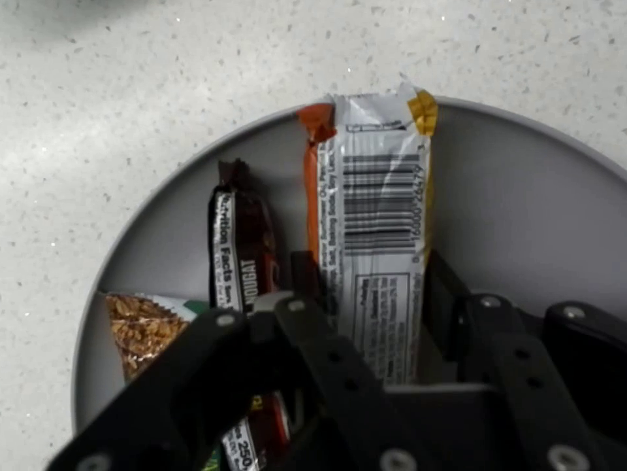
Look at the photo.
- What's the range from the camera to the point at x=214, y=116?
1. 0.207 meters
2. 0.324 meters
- 1
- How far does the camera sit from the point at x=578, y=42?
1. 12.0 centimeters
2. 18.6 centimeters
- 2
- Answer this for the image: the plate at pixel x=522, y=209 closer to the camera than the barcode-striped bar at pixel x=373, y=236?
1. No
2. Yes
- 1
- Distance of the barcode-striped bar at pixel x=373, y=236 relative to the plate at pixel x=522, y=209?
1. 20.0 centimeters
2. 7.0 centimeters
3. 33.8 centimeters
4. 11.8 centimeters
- 2
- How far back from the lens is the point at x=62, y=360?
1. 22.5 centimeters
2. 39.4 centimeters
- 1
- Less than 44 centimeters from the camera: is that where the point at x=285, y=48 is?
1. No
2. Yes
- 2
